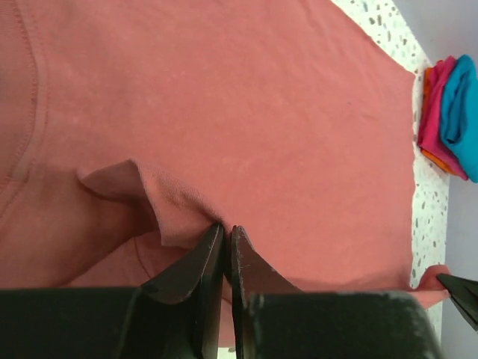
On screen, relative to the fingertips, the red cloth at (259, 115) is higher.
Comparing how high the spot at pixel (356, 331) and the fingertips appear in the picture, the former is lower.
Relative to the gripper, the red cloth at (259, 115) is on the right.
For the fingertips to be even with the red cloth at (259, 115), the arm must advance 168 mm.
